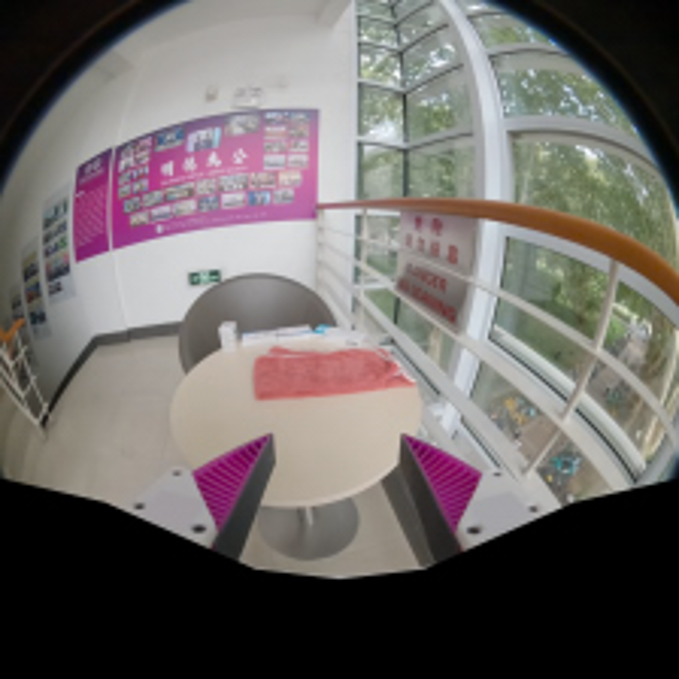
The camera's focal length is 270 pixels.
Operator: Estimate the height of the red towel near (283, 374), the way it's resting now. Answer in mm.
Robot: 29
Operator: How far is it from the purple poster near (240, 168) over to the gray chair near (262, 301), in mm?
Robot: 1501
